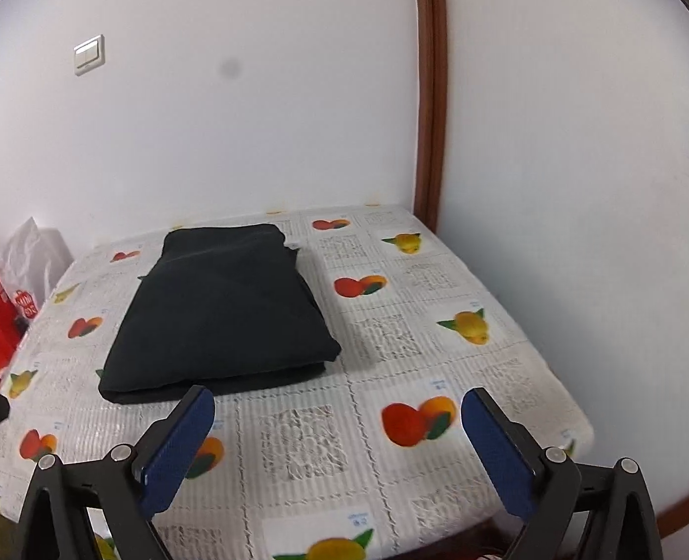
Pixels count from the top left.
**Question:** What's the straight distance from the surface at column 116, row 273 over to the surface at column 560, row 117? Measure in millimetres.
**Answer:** Approx. 864 millimetres

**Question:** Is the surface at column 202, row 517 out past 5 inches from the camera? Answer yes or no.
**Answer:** Yes

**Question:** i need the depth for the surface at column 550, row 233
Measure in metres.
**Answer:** Approx. 0.418 metres

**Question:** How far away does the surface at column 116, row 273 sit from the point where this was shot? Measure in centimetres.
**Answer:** Approx. 52.7 centimetres

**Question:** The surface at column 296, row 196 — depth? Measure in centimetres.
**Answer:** Approx. 71.9 centimetres

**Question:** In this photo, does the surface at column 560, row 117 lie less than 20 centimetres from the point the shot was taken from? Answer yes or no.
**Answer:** No

